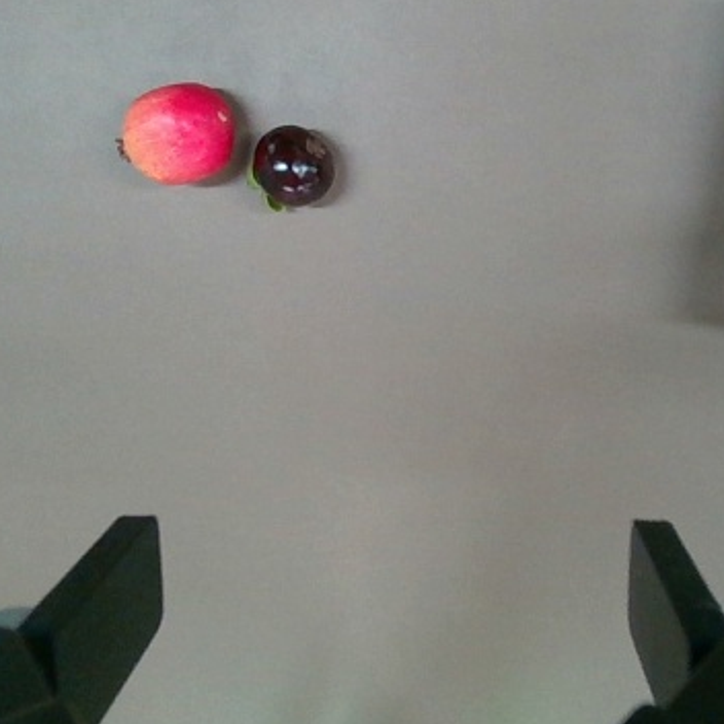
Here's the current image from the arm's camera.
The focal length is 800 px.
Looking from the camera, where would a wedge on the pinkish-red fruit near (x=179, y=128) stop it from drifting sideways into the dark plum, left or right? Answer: right
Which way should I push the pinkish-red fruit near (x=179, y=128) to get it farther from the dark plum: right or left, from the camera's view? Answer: left
